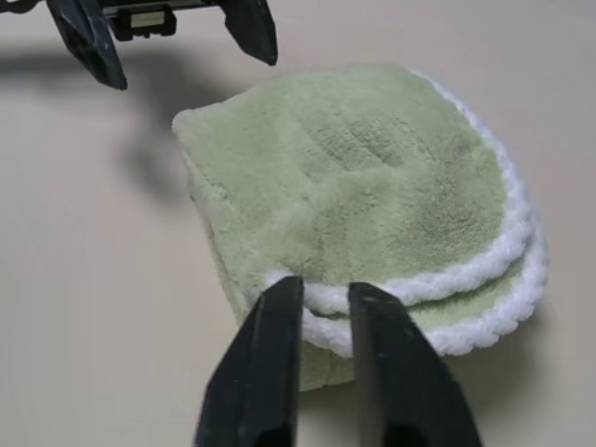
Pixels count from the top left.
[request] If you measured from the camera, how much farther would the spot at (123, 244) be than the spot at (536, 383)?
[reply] 3.5 centimetres
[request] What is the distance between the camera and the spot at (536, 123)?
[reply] 34.9 centimetres
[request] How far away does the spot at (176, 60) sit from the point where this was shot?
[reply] 36.6 centimetres
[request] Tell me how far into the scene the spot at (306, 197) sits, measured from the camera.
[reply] 16.1 centimetres
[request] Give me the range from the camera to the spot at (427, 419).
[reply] 8.0 centimetres
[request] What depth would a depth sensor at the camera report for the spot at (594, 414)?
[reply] 18.6 centimetres
